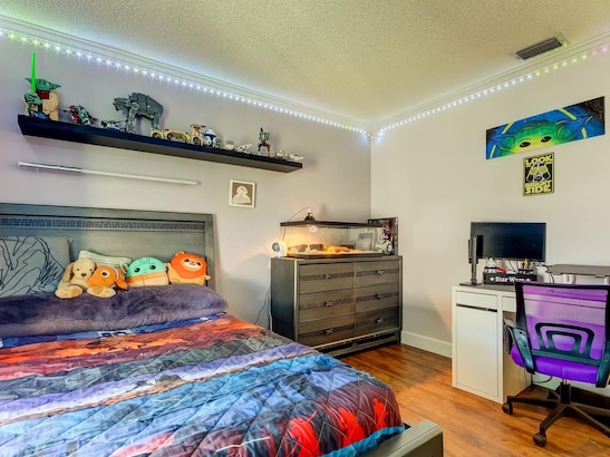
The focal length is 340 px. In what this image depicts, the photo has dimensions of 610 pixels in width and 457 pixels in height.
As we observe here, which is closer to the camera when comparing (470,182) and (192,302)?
(192,302)

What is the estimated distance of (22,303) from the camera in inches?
72.2

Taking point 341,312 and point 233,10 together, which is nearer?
point 233,10

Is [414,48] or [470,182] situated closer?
[414,48]

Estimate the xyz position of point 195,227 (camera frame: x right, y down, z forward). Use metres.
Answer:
(-0.91, 0.00, 2.89)

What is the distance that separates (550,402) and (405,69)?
2.60 m

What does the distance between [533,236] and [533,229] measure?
0.06 m

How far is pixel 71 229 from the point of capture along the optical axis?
241 centimetres

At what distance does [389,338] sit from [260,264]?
5.21ft

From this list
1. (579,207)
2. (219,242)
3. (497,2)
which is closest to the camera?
(497,2)

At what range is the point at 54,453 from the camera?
2.66ft

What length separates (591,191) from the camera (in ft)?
7.76

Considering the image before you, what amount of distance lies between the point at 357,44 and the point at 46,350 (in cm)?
256

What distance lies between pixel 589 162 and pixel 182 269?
3.07 m

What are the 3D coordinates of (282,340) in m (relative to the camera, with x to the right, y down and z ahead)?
(-0.11, 0.56, 1.73)

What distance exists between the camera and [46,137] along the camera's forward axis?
2369 millimetres

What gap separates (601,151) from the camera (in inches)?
91.6

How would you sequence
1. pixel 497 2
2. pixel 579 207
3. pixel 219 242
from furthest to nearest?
pixel 219 242 > pixel 579 207 > pixel 497 2

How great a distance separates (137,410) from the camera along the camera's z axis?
1017mm

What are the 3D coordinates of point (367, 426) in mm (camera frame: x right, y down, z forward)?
(199, 628, 1085)

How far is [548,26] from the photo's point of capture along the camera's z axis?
2.18 m

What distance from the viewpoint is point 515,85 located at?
2.79 metres

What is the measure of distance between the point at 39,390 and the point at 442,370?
9.11ft
